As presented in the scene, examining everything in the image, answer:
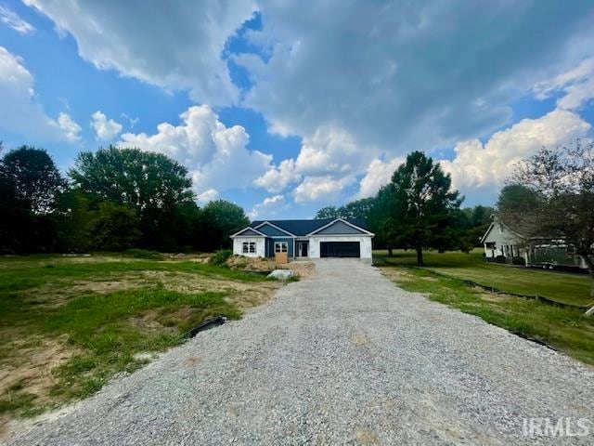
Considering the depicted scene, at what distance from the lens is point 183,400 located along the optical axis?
3.69 m

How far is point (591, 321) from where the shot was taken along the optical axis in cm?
762

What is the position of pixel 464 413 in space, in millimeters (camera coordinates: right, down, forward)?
(2094, 2373, 3367)

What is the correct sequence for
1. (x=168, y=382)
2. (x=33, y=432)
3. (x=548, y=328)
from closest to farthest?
(x=33, y=432) → (x=168, y=382) → (x=548, y=328)

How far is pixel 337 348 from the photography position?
5473 mm

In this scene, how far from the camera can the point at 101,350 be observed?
531 centimetres

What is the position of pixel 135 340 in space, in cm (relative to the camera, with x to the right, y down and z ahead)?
(-358, 261, 598)

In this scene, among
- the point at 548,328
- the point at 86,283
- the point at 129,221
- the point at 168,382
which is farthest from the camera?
the point at 129,221

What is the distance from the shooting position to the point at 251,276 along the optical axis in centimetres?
1677

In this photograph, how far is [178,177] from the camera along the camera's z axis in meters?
49.7

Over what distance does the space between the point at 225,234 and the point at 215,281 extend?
36.8 m

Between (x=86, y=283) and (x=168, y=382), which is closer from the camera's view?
(x=168, y=382)

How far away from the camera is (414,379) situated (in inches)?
165

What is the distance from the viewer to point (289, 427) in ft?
10.2

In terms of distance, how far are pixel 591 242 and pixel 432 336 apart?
10.9m

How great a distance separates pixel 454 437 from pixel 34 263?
983 inches

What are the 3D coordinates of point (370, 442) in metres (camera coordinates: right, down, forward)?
(0.78, 2.31, 2.83)

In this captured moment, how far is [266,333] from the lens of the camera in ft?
21.5

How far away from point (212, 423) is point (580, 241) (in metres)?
15.6

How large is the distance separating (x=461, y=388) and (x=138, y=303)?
8824 mm

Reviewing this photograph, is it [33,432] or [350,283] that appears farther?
[350,283]

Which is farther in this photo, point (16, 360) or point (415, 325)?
point (415, 325)

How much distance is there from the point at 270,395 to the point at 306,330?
2971 mm
